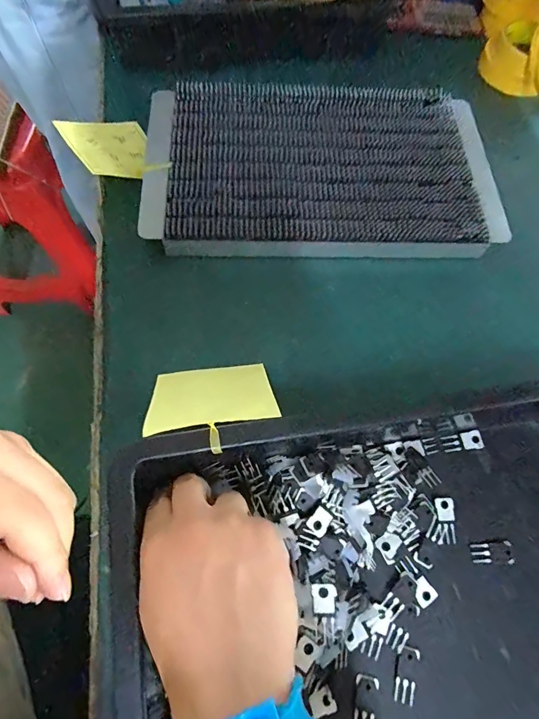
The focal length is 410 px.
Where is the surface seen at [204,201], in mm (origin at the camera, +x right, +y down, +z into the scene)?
(-65, -157, 402)

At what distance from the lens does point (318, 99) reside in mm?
476

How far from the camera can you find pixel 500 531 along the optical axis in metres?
0.33

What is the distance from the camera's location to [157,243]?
0.40 meters

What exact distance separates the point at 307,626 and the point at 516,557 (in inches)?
6.90

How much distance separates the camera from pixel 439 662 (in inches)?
11.48

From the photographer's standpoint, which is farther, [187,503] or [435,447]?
[435,447]

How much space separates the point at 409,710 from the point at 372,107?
22.56 inches

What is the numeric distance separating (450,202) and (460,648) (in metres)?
0.40

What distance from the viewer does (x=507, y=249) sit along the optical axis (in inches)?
17.62

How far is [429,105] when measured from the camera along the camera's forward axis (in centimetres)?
49.2

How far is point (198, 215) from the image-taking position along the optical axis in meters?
0.40

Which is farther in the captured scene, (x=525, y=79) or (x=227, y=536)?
(x=525, y=79)

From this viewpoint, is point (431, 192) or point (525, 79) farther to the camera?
point (525, 79)

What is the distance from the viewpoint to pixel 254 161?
430 mm

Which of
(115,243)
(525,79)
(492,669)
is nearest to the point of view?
(492,669)

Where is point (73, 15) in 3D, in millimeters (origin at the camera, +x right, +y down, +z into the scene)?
(-248, -435, 514)

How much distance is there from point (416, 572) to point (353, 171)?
389 millimetres

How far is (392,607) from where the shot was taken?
300mm

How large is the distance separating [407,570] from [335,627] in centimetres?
7.4

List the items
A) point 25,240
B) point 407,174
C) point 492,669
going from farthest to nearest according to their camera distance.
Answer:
1. point 25,240
2. point 407,174
3. point 492,669

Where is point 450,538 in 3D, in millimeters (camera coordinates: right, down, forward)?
(142, 141, 320)

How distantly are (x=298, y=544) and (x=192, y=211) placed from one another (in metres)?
0.31
